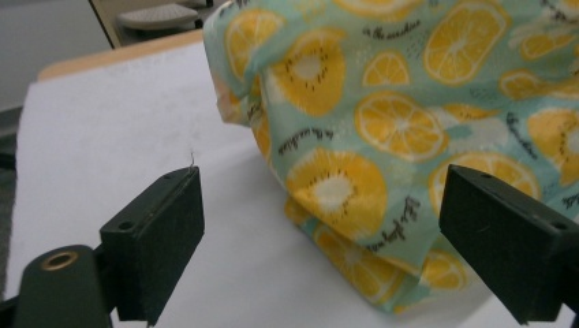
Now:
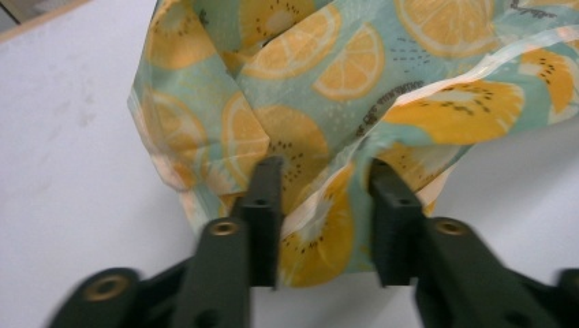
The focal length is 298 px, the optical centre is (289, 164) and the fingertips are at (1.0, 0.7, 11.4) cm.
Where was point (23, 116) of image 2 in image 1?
[136, 137]
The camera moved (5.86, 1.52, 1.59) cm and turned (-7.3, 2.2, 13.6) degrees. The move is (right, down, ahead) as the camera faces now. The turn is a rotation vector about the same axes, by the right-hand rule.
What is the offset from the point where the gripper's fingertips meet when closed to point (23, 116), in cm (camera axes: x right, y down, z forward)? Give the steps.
Same point in image 1: (136, 137)
Lens distortion: small
Without the rotation = (136, 137) rotated by (7.3, -2.2, -13.6) degrees = (113, 137)
Disparity in x = 113 - 23 = 90 px
Pixels from centre = 113 - 289 = -176 px
Depth = (focal length × move right - pixels from centre × move ahead) / disparity = (298 × 5.86 - (-176) × 1.59) / 90 = (1746.28 - (-279.84)) / 90 = 2026.12 / 90 = 22.5 cm
Right of the camera ≈ -20.3 cm
Down from the camera ≈ -3.6 cm
From the fingertips = (right, down, depth) - fingertips = (-20.3, -3.6, 22.5) - (1.0, 0.7, 11.4) = (-21.3, -4.3, 11.1) cm
Between the fingers? no
